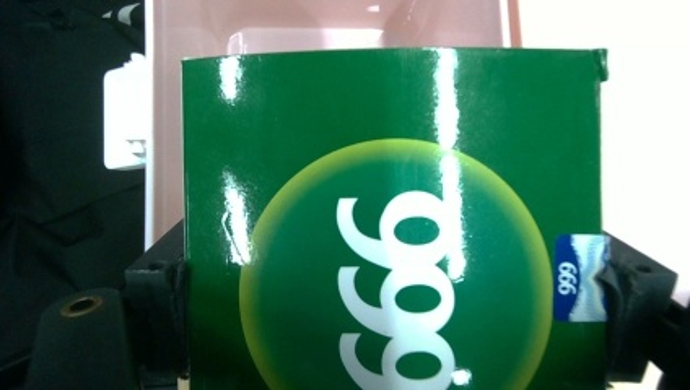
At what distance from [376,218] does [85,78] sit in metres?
0.314

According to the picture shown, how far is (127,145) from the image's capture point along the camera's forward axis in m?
0.149

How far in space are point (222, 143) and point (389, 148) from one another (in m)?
0.031

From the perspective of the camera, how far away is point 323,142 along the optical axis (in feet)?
0.213

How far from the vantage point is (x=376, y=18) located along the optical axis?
0.913 ft

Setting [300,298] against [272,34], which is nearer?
[300,298]

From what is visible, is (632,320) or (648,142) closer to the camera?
(632,320)

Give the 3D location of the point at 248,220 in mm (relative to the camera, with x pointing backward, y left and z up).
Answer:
(-66, 18, -5)

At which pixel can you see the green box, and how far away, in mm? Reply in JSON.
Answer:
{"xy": [391, 220], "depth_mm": 65}

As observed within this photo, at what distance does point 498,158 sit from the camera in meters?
0.065

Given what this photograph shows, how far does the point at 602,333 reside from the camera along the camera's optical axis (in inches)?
2.65

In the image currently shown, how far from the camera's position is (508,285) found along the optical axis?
66mm

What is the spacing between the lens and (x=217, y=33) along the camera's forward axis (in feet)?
0.849

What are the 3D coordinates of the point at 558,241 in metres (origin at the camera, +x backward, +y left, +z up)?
(-0.066, -0.040, -0.009)

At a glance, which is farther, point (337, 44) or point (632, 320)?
point (337, 44)

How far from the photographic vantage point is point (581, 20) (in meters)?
0.306

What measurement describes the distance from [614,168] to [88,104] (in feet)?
1.420

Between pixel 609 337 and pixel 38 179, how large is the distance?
1.141 ft
